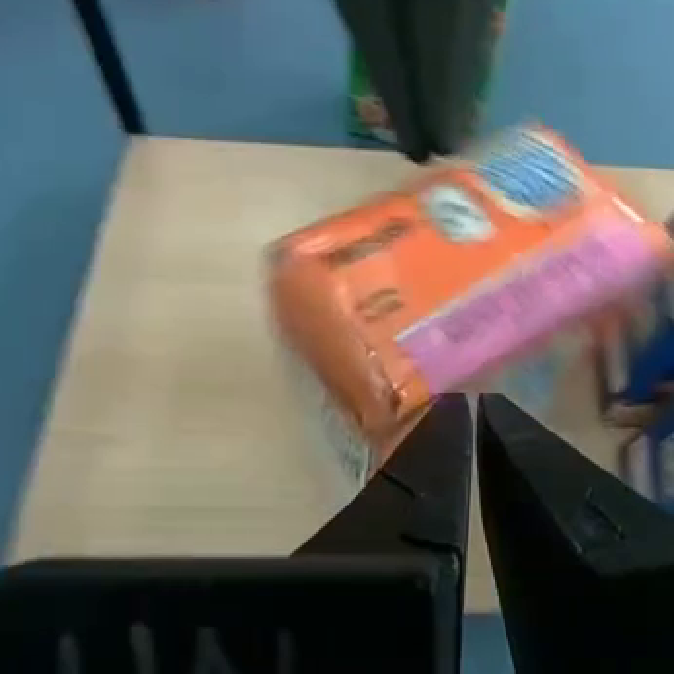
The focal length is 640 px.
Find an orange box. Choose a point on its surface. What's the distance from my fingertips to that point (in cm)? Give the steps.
Where the fingertips would meet: at (487, 432), depth ≈ 10.9 cm
Orange box: at (425, 283), depth ≈ 11.2 cm
Ahead = object depth − fingertip depth = 11.2 − 10.9 = 0.3 cm
Right of the fingertips ≈ -1.1 cm
Down from the fingertips ≈ -2.5 cm
Straight-line distance = √(ahead² + right² + down²) = √(0.3² + (-1.1)² + (-2.5)²) = 2.7 cm
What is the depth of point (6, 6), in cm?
38.3
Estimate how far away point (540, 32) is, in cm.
42.2
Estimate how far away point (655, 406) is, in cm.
21.1
